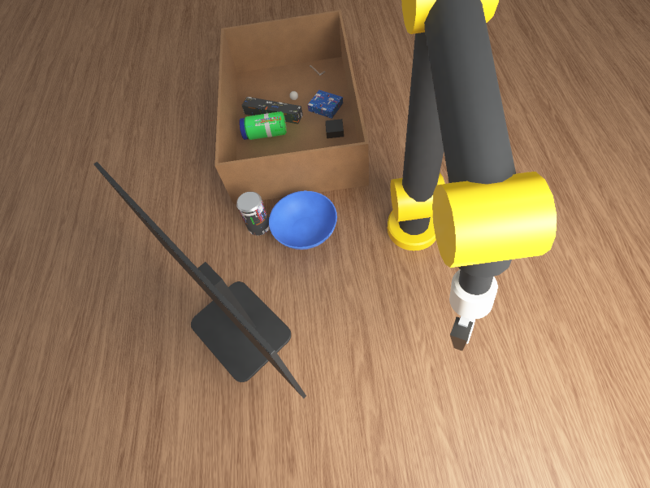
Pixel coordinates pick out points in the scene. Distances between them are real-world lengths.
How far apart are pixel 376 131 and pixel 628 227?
731mm

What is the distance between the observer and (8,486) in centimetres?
90.9

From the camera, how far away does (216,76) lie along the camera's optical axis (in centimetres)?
154.3

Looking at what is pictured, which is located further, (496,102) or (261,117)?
(261,117)

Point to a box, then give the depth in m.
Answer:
[325, 104], 1.367 m

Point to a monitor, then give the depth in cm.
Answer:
(218, 323), 104.2 cm

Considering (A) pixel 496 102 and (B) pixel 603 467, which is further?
(B) pixel 603 467

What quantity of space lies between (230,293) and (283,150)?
0.62 meters

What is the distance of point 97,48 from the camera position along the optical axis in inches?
67.19

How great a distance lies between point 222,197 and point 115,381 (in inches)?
22.13

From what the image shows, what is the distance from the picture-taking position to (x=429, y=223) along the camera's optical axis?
109.8cm

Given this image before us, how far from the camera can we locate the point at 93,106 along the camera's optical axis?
5.004ft

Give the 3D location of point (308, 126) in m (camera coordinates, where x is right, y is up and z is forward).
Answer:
(-0.054, 0.380, 1.363)

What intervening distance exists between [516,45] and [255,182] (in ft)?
3.44

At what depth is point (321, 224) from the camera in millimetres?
1164

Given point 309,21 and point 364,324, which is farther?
point 309,21

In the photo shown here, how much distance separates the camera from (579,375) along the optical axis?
2.984 feet

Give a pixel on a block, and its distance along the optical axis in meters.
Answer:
(334,128), 1.310 meters

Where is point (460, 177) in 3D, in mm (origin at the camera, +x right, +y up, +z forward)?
(164, 80, 510)

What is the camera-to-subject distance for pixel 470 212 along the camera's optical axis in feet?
1.54
